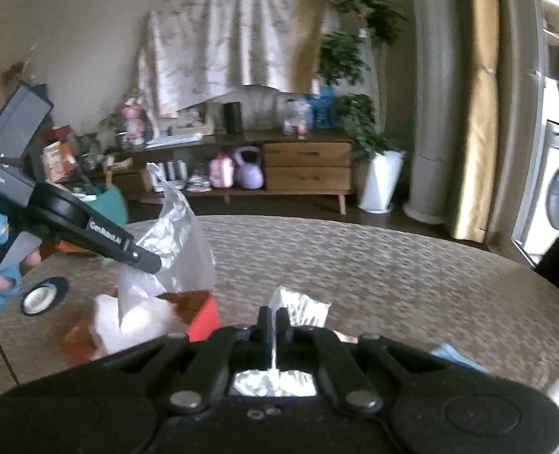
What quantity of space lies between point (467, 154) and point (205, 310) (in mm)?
1479

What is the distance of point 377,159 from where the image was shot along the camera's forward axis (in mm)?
1600

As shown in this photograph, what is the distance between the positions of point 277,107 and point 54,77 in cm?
205.6

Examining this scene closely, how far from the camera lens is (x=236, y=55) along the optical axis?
1618mm

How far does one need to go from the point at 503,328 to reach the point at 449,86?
54.96 inches

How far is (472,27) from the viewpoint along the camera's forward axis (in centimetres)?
98.8

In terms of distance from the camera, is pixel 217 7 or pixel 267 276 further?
pixel 217 7

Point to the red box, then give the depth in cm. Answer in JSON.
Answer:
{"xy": [202, 317], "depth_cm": 38.9}

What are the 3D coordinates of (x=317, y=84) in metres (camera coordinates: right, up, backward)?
(0.224, 0.846, -1.617)

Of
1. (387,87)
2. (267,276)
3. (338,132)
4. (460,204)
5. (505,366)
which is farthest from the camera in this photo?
(338,132)

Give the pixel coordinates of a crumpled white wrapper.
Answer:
(300, 305)

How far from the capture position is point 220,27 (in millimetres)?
1540

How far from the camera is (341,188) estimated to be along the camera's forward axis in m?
1.75

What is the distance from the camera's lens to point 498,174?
1.26m

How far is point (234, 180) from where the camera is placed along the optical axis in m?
1.87

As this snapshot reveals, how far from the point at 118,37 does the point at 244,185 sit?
60.63 inches

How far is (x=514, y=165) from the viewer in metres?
1.17

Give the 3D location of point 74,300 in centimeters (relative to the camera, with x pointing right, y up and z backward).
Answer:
(-42.6, -14.5, -49.7)

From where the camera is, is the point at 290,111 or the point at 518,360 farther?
the point at 290,111
